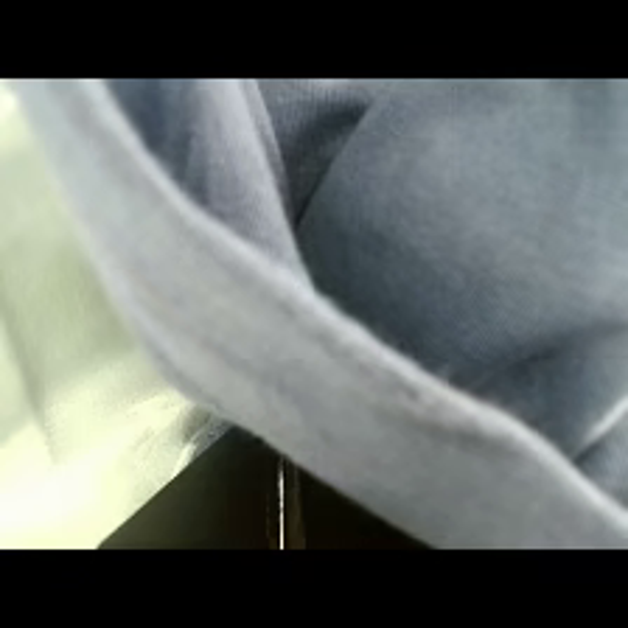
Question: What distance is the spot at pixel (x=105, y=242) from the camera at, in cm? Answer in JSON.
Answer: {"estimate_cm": 13.1}

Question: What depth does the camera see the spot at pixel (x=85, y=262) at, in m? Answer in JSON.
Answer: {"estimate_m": 0.132}

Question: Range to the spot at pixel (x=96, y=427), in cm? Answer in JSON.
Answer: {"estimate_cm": 15.2}

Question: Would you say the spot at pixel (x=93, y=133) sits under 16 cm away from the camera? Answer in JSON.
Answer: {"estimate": true}

